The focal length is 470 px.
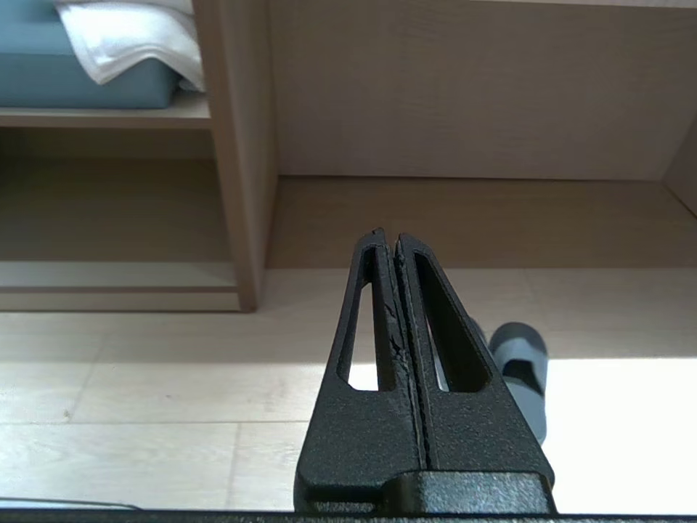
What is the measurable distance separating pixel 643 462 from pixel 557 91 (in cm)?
90.6

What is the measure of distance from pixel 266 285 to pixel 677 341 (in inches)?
34.51

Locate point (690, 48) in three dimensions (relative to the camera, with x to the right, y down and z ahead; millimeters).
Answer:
(861, -536, 1155)

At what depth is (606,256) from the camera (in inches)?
45.11

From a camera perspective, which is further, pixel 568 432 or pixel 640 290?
pixel 640 290

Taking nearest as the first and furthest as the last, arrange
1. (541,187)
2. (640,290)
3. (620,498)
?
(620,498), (640,290), (541,187)

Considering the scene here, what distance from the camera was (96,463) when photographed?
74.2 centimetres

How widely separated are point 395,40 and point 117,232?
789mm

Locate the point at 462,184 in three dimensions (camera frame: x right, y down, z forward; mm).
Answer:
(335, -226, 1366)

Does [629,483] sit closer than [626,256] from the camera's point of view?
Yes

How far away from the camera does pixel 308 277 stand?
42.11 inches

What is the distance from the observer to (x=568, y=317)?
99.9 centimetres

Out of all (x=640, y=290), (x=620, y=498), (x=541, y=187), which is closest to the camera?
(x=620, y=498)

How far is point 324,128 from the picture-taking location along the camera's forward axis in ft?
4.193

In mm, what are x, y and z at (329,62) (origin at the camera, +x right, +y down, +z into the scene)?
(-45, -495, 1166)

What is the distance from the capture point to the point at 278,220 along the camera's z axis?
4.011 ft

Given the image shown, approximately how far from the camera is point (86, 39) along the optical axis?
66.6cm

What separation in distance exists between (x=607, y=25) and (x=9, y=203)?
58.69 inches

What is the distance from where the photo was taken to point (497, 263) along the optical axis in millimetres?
1119

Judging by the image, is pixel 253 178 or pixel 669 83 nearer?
pixel 253 178

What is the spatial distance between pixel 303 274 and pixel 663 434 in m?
0.759

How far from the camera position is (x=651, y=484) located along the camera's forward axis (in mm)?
740

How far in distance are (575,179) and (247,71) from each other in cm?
103.8
